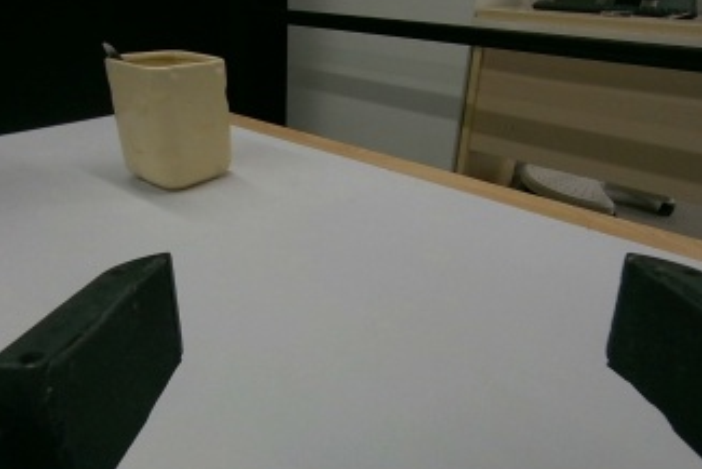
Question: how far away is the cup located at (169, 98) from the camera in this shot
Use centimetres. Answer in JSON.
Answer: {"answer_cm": 38.7}

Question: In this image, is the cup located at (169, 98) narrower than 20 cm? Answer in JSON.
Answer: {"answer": true}

